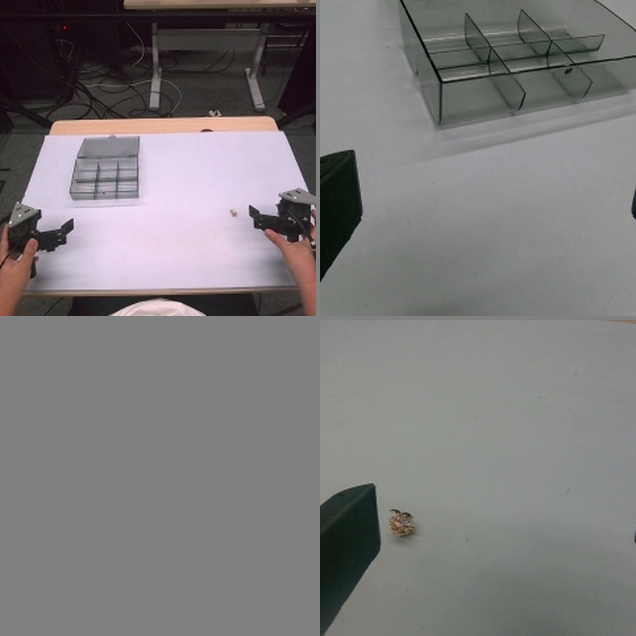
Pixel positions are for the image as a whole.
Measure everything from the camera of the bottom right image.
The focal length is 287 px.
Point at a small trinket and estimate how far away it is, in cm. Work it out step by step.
Pixel: (401, 522)
Edges: (402, 512), (402, 536)
Span in the image = 536 - 512 = 24 px
Real span ~ 1.5 cm
Depth = focal length * real span / span in the image = 287 * 1.5 / 24 = 17.9 cm
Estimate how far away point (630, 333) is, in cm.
32.3
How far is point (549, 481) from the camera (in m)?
0.196
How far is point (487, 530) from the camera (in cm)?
17.4
